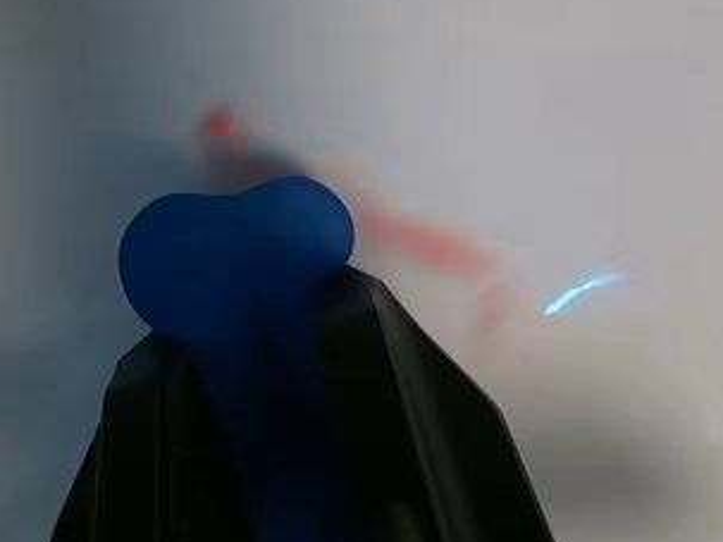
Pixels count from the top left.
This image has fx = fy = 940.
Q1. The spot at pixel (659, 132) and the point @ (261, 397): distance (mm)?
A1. About 61mm

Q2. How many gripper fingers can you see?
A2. Two

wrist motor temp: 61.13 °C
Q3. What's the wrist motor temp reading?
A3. 61.13 °C

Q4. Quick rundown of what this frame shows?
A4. A dark gripper is at the bottom of the frame with a rounded blue object between its fingers. Behind it is a pale greyish surface with a blurry reddish streak. There's also a bright bluish-white glint on the right.

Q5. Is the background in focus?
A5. No, it's blurry

